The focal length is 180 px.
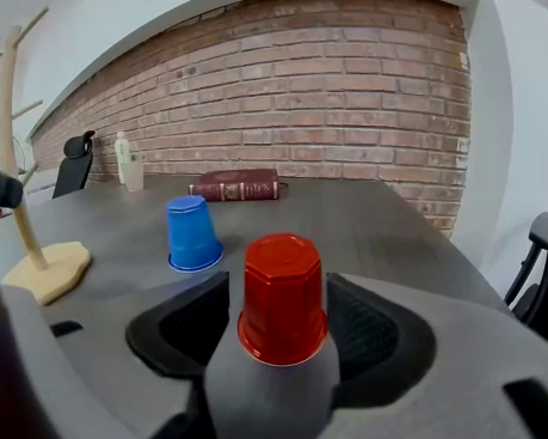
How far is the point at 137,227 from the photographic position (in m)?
0.302

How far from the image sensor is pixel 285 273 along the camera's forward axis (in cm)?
10.3

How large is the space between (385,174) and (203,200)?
585 millimetres

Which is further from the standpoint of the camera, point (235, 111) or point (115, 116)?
point (115, 116)

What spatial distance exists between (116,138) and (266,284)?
49.84 inches

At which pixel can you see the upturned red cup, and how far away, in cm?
[283,297], 10.3 cm

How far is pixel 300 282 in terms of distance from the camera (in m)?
0.103

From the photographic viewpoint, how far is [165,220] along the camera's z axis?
335 mm

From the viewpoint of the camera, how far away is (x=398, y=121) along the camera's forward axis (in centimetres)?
45.5

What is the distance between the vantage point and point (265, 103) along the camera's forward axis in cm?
53.9

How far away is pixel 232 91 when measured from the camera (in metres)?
0.545

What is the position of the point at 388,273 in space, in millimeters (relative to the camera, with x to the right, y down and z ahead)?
(136, 69, 196)

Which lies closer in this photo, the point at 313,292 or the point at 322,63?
the point at 313,292

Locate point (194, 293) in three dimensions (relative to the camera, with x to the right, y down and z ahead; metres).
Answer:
(-0.035, 0.034, 0.076)

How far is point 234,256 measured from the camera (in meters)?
0.241

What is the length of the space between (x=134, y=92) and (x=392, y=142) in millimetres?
1206

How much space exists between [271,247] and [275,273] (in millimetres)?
19

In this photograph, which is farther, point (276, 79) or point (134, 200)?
point (276, 79)
